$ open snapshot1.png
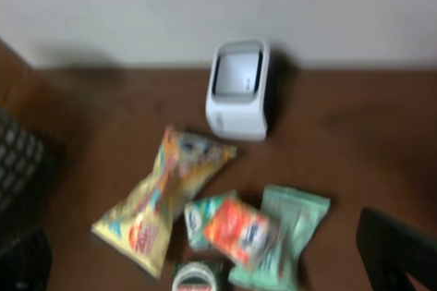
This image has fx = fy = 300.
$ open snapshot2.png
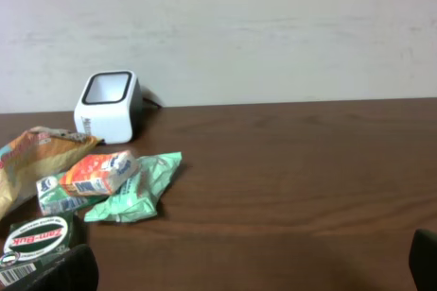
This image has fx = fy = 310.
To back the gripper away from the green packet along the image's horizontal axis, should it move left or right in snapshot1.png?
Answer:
left
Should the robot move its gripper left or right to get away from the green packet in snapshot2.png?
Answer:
right
